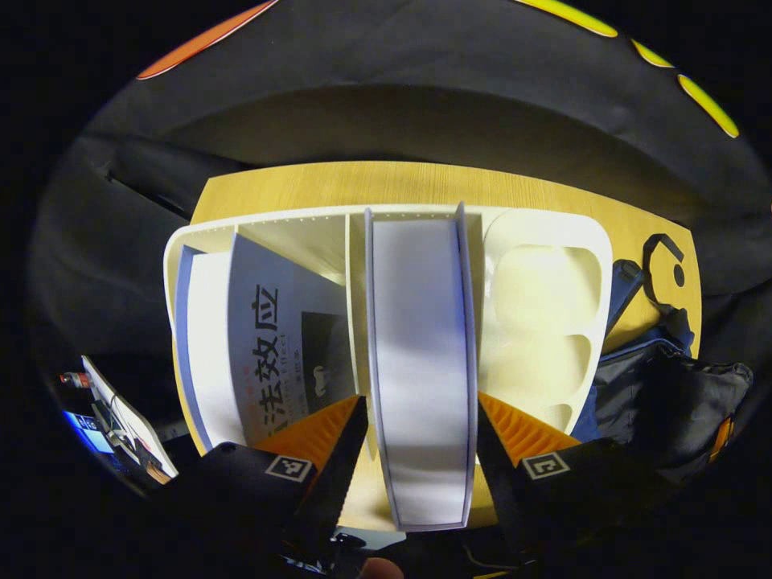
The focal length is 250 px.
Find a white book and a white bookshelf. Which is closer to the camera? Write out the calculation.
White book: at (420, 354), depth ≈ 10.0 cm
White bookshelf: at (551, 241), depth ≈ 14.2 cm
Comparison: 10.0 < 14.2
Closer: white book
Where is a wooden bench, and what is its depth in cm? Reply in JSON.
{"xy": [391, 180], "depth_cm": 33.0}
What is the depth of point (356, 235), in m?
0.153
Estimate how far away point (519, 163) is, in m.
0.304
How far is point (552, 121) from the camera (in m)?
0.191
